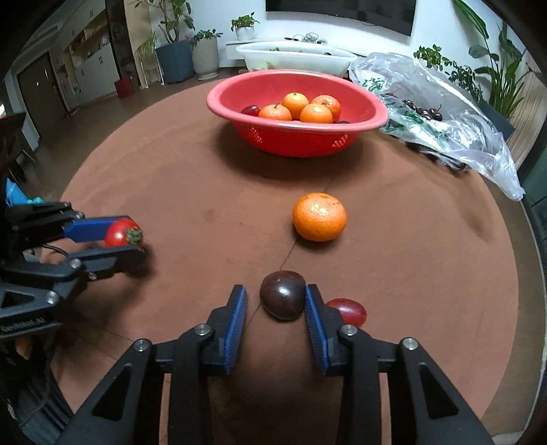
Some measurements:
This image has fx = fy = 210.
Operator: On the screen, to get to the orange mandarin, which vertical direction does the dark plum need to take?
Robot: up
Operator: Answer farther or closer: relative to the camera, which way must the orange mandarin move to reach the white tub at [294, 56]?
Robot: farther
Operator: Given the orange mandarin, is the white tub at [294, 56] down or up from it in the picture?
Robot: up
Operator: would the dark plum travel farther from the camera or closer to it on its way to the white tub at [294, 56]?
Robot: farther
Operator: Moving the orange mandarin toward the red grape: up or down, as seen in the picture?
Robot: down
